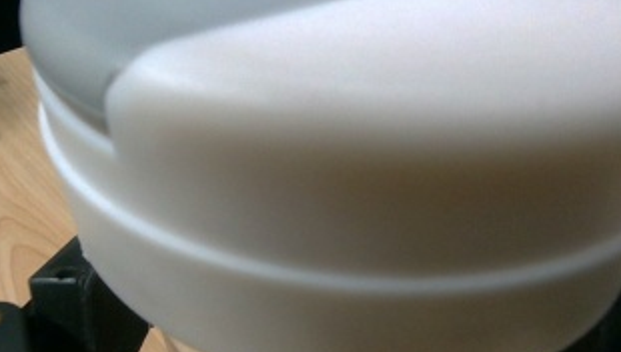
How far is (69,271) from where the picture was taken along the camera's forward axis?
66mm

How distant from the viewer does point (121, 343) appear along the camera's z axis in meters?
0.07

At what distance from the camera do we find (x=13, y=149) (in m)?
0.28

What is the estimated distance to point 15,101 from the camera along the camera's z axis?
334 mm

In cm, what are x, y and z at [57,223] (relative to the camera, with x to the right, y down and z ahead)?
(-14.0, 2.6, 22.9)

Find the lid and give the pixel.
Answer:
[375, 163]

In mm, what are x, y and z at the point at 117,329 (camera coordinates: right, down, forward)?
(-34, 27, 73)

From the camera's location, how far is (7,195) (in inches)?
9.75

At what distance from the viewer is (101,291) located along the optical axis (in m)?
0.07

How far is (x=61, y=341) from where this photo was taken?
0.07 meters

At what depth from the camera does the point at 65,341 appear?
0.07m
